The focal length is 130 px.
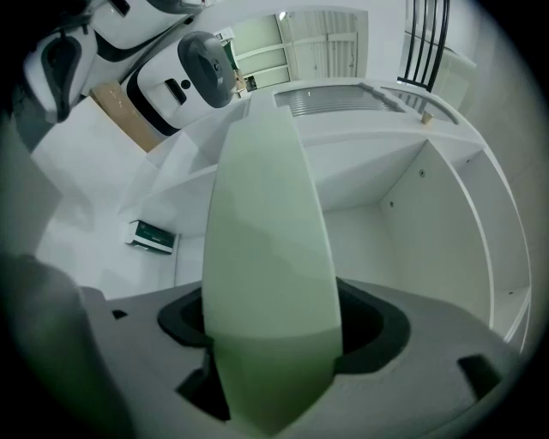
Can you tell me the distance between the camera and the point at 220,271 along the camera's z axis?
7.6cm

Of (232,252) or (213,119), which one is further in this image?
(213,119)

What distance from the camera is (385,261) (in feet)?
0.903

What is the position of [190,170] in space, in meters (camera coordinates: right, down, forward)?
(-0.284, -0.154, 0.369)

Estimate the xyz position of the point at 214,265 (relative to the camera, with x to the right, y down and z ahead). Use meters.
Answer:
(-0.040, 0.032, 0.078)

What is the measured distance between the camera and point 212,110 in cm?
60.7

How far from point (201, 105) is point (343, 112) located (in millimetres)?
822

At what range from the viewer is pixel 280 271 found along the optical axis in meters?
0.076

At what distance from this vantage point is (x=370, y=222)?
32.6 cm

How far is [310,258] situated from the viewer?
78mm

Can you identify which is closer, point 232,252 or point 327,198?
point 232,252

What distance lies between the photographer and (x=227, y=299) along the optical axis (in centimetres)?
6.8

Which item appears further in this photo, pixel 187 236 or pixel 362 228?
pixel 187 236

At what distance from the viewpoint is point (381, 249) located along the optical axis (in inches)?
11.45

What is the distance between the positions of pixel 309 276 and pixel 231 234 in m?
0.058

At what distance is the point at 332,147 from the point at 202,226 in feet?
1.336

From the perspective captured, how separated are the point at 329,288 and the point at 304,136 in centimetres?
17.2

